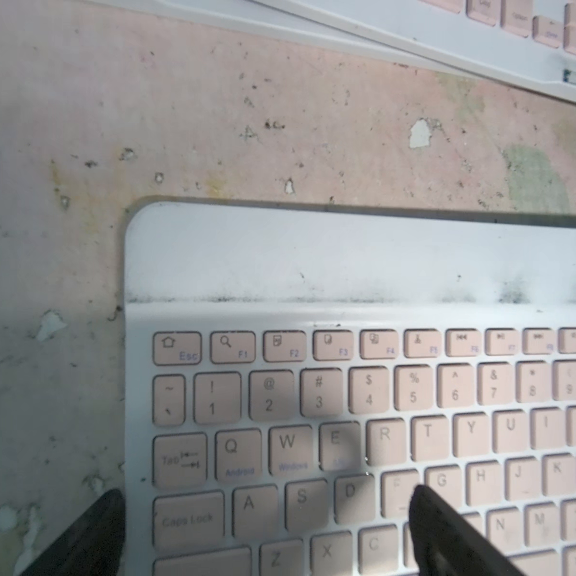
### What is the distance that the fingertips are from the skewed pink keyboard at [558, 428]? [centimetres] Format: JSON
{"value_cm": 10.8}

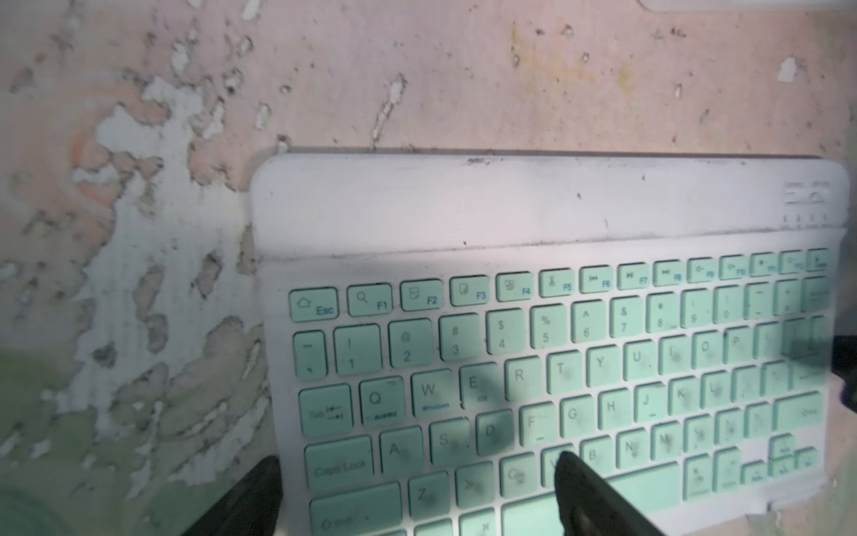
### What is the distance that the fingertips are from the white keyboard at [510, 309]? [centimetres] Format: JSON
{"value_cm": 5.0}

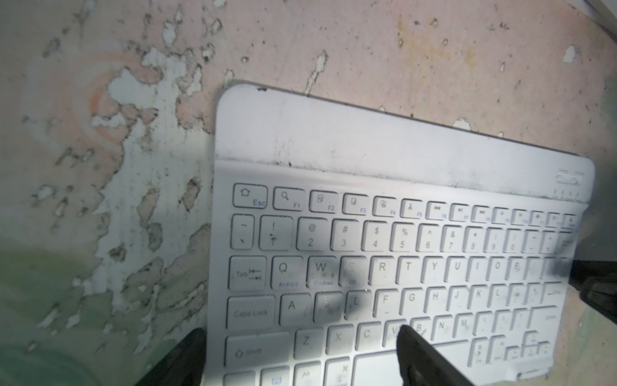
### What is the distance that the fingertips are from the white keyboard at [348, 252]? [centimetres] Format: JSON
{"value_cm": 3.7}

